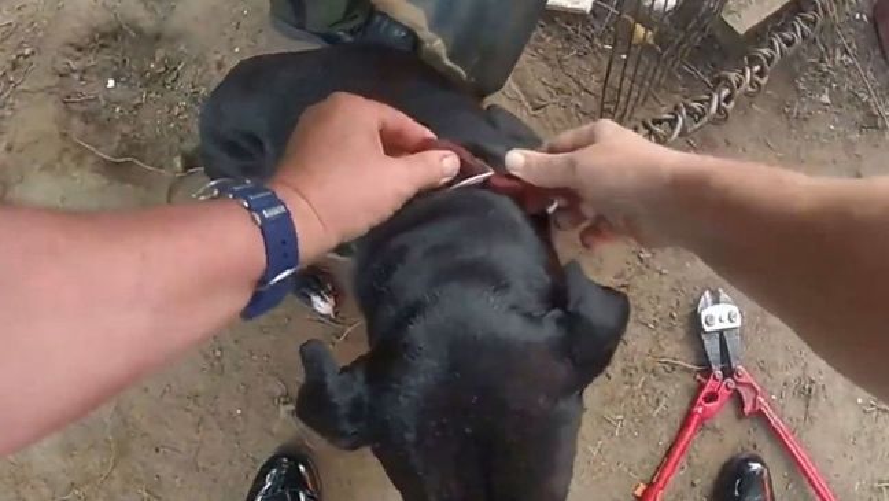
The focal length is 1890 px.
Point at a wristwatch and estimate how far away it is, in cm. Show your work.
Position in the image: (270, 235)
Opposite edges: (244, 181), (283, 299)
Size in pixels = √((283 − 244)² + (299 − 181)²) = 124 px
Physical size ≈ 6.5 cm
Depth = focal length × physical size / size in pixels = 1890 × 6.5 / 124 = 99.1 cm
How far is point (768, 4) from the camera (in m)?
1.42
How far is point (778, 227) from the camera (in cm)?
93.4
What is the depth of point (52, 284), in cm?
88.2
